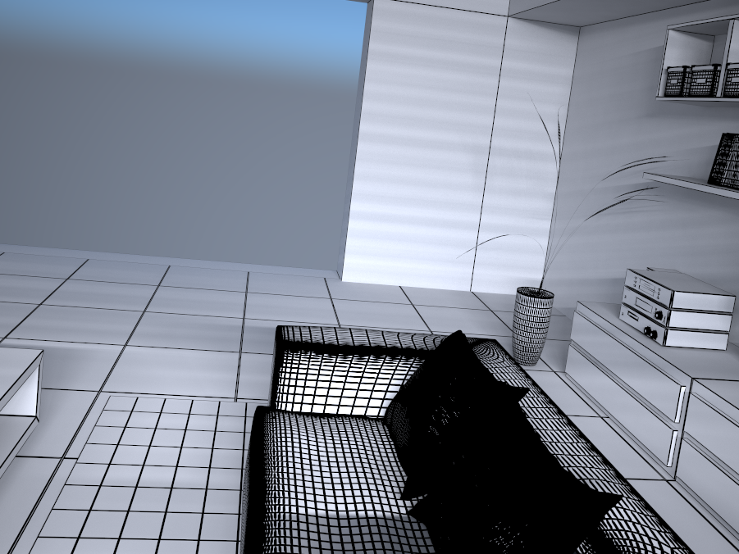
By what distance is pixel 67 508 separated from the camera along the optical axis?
246 cm

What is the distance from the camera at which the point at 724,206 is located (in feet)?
12.3

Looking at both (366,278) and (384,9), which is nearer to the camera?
(384,9)

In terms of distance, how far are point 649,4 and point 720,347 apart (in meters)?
2.15

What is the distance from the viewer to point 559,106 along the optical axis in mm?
5685

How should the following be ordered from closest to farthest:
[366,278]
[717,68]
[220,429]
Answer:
[220,429] < [717,68] < [366,278]

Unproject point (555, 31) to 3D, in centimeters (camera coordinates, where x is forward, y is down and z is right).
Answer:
(553, -194, 148)

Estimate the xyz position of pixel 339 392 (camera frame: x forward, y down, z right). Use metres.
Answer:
(2.67, 0.41, -0.11)

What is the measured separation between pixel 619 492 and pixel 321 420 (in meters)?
1.12

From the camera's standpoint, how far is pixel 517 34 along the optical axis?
549 cm

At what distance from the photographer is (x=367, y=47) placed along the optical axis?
5.38 m

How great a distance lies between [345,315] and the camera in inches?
194

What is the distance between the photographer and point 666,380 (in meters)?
3.21

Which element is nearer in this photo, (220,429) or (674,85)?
(220,429)

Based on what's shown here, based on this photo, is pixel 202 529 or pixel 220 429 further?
pixel 220 429

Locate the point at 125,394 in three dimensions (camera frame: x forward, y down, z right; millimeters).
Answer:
(3338, 522, -1093)

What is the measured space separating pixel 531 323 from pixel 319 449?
2.14 m

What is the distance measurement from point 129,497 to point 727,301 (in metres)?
2.72

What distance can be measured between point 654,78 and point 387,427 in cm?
312

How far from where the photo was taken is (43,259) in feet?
17.7

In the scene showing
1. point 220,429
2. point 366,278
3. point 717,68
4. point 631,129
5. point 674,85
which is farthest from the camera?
point 366,278

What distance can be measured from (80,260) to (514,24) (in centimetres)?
379

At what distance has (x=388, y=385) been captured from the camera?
2.69m
